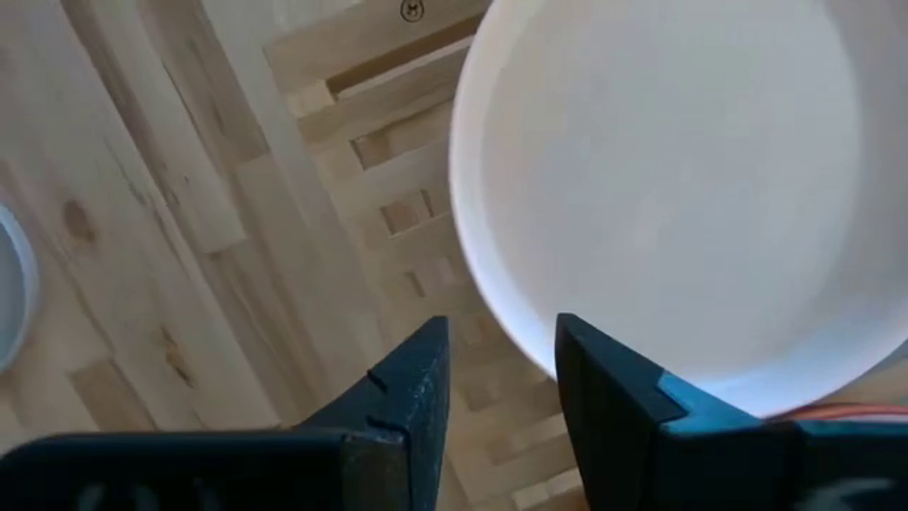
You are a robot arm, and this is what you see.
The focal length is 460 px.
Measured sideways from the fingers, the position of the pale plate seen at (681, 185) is 2.7 inches to the right.
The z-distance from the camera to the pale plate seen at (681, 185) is 6.5 inches.
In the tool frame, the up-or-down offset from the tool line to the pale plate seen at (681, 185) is 0.9 inches up.
